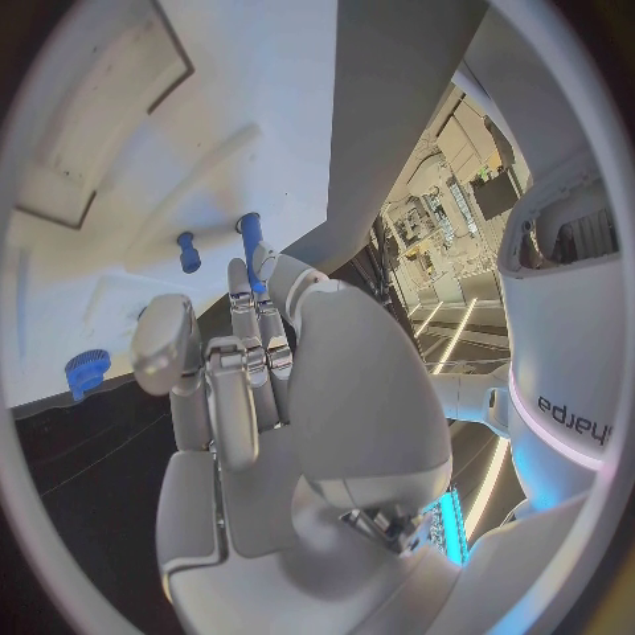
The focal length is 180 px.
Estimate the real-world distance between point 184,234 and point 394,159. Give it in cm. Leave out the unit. 24.2
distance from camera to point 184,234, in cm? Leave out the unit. 9.6
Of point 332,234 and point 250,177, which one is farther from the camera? point 332,234
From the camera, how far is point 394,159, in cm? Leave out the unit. 18.2
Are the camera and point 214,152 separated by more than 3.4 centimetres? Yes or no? Yes
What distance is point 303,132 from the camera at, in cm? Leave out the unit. 9.2
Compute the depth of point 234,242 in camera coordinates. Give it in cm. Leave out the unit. 14.6
